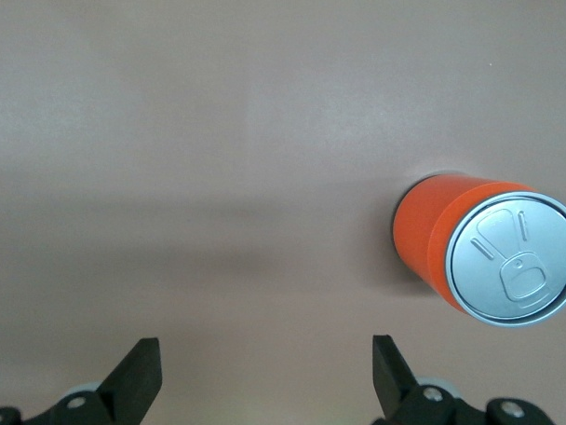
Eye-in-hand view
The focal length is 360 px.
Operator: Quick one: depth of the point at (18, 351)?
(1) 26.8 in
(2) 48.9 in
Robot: (1)
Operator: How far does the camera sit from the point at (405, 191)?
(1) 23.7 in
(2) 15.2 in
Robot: (1)
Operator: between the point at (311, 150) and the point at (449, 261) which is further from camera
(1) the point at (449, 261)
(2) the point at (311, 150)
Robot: (2)
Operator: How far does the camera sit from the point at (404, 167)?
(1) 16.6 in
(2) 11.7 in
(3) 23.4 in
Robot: (3)
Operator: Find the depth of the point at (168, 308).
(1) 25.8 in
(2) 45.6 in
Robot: (1)
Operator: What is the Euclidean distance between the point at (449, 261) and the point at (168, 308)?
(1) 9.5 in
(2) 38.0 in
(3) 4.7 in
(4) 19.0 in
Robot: (4)
